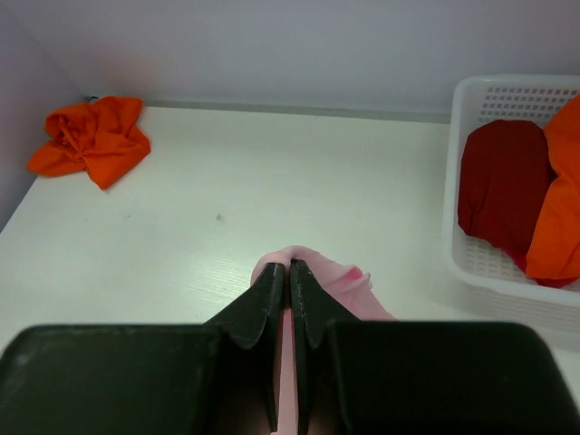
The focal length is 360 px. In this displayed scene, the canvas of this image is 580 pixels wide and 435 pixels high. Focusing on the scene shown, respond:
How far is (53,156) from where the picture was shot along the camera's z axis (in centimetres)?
76.8

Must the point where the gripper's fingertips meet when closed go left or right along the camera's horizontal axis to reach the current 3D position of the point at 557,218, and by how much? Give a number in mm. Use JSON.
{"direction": "right", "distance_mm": 336}

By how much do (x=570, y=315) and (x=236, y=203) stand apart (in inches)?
20.79

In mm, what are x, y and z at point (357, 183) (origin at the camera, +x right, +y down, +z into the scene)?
(124, -57, 629)

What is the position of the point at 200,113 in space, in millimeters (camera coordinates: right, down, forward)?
(-192, -228, 794)

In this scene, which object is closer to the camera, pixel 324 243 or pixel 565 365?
pixel 565 365

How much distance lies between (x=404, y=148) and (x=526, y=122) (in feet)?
0.618

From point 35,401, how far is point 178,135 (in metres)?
0.800

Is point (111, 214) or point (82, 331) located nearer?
point (82, 331)

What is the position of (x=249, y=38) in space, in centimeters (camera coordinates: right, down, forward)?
(-6.7, -31.9, 63.8)

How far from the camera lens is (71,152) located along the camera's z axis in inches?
30.03

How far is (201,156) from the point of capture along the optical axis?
73.3 cm

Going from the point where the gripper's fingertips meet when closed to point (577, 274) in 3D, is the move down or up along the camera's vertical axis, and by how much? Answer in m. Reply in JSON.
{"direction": "down", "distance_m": 0.051}

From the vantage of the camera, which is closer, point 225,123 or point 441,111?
point 441,111

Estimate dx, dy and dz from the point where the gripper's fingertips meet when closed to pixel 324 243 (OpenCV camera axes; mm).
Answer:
(62, 24, 439)

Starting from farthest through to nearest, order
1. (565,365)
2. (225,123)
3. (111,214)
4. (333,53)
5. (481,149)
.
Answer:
(225,123)
(111,214)
(333,53)
(481,149)
(565,365)

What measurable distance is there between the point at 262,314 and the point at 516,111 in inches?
25.29

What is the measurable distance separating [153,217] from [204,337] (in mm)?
696

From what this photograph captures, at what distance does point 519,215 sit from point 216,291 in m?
0.457

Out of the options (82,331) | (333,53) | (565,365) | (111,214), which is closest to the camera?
(82,331)

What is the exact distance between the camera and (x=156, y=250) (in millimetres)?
646

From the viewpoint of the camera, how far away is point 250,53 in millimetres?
669

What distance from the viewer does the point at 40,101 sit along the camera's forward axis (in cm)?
82.1

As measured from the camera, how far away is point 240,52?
0.670 meters

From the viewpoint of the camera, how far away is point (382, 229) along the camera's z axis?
57.9cm

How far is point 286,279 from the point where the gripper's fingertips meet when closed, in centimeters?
2.9

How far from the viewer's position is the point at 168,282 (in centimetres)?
61.0
